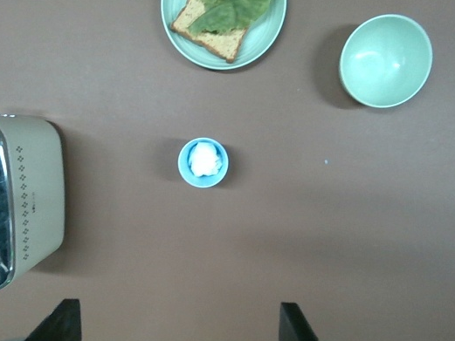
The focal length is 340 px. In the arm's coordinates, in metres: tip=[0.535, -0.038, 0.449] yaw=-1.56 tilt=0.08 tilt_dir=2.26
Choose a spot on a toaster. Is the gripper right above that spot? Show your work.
Toaster: at (0, 160)
Spot straight below the gripper: (212, 192)
Error right in the picture ≈ -0.274 m
Error up in the picture ≈ 0.070 m
Picture right, in the arm's axes = (cos(yaw), sin(yaw)) = (cos(-1.56), sin(-1.56)) = (0.011, -1.000)
Picture up, in the arm's axes = (-sin(yaw), cos(yaw)) = (1.000, 0.011)
Move = error right · picture right + error up · picture up = -0.274 · (0.011, -1.000) + 0.070 · (1.000, 0.011) = (0.067, 0.275) m
Target = tip + move = (0.535, -0.038) + (0.067, 0.275) = (0.602, 0.237) m
Distance to move = √(0.067² + 0.275²) = 0.283 m
Lined up (within 0.02 m)? 0.283 ≥ 0.02, so no
